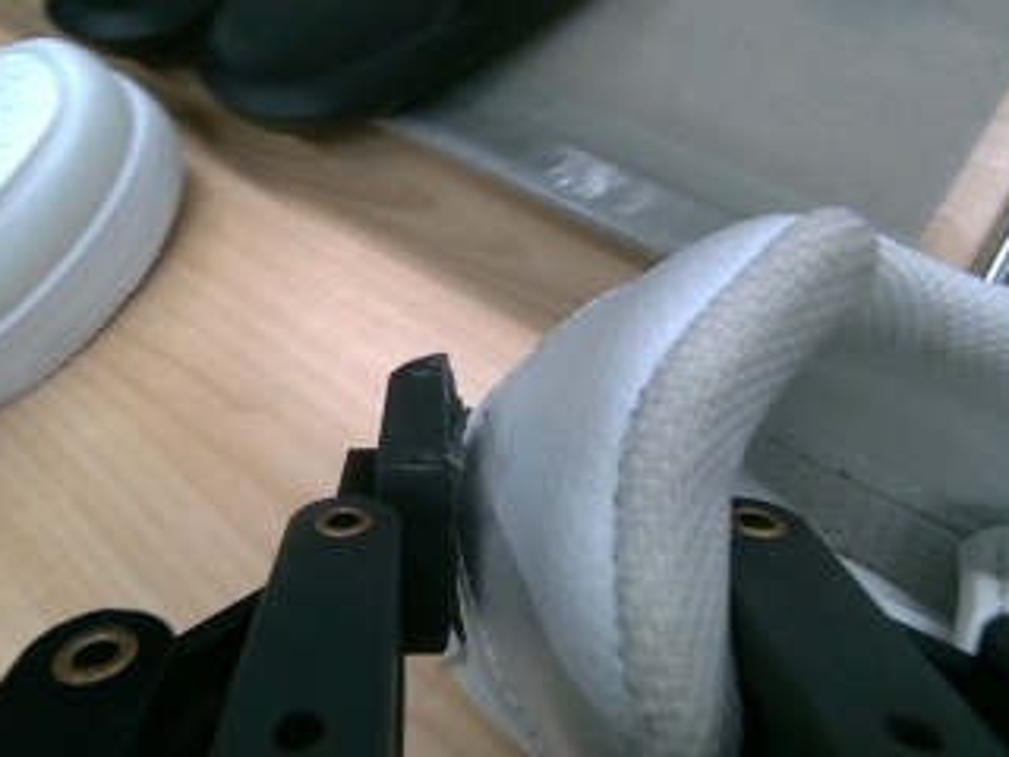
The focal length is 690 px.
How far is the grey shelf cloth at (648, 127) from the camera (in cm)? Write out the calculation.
Physical size ≈ 20.1 cm
Edge pixels: (389, 127), (985, 127)
Size in the image = 985 - 389 = 596 px
Depth = focal length * physical size / size in the image = 690 * 20.1 / 596 = 23.3 cm
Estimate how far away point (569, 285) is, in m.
0.221
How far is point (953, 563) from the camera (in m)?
0.122
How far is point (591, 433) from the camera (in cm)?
6.9
